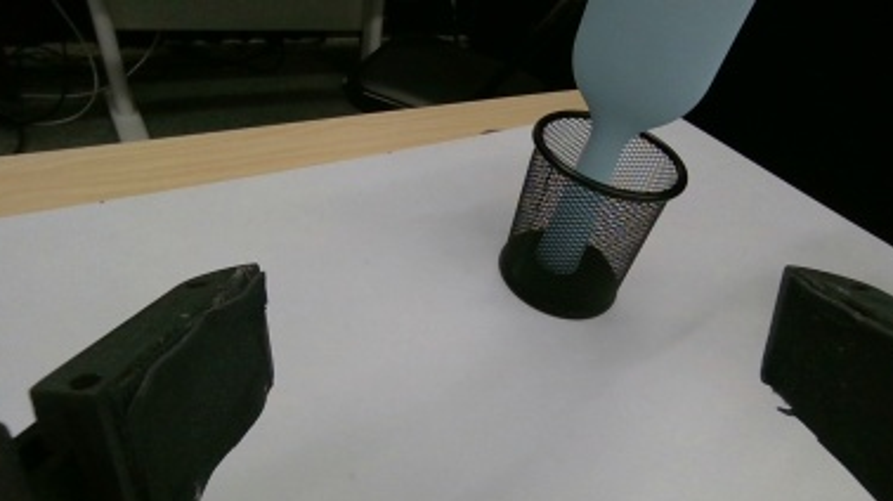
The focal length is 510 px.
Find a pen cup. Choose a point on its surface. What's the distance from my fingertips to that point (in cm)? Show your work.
Where the fingertips would meet: at (527, 318), depth ≈ 11.4 cm
Pen cup: at (577, 209), depth ≈ 27.4 cm
Forward = object depth − fingertip depth = 27.4 − 11.4 = 16.0 cm
Right of the fingertips ≈ 4.0 cm
Down from the fingertips ≈ -4.7 cm
Distance = √(forward² + right² + down²) = √(16.0² + 4.0² + (-4.7)²) = 17.1 cm
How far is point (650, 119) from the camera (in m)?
0.267
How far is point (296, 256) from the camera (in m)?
0.313
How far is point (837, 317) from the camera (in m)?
0.078
